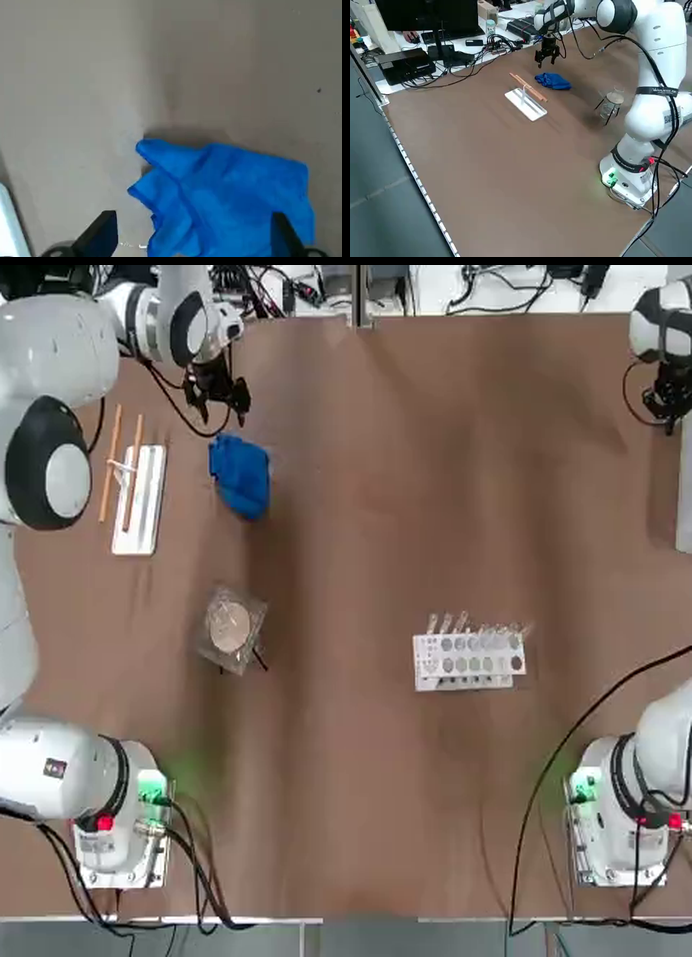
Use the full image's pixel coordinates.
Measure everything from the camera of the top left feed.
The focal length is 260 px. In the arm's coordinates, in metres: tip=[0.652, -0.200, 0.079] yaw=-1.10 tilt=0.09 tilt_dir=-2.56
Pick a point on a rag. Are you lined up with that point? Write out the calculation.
Rag: pixel (225, 210)
Where the gripper would land: (199, 180)
Error right in the image ≈ 0.021 m
Error up in the image ≈ -0.027 m
Image right, in the arm's axes = (cos(yaw), sin(yaw)) = (cos(-1.10), sin(-1.10)) = (0.454, -0.891)
Image up, in the arm's axes = (-sin(yaw), cos(yaw)) = (0.891, 0.454)
Move = error right × image right + error up × image up = 0.021 × (0.454, -0.891) + (-0.027) × (0.891, 0.454) = (-0.015, -0.031) m
Goal = tip + move = (0.652, -0.200) + (-0.015, -0.031) = (0.637, -0.231) m
Length of the move = √((-0.015)² + (-0.031)²) = 0.034 m
Lined up (within 0.02 m)? 0.034 ≥ 0.02, so no
